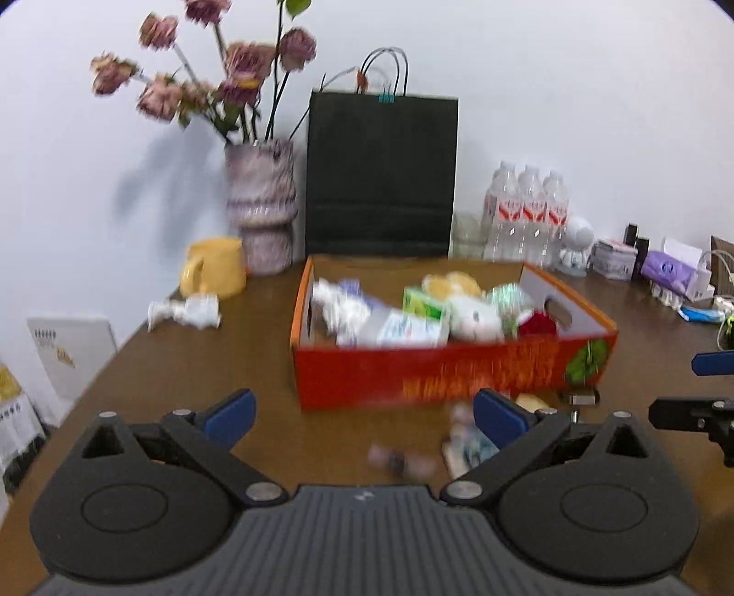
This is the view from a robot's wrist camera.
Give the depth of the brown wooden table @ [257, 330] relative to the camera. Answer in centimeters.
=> 43 cm
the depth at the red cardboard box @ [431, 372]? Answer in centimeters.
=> 28 cm
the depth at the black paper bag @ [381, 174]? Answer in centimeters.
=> 55 cm
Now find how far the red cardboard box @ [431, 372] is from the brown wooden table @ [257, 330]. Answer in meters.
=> 0.24 m
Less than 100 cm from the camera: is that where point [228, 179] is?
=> Yes
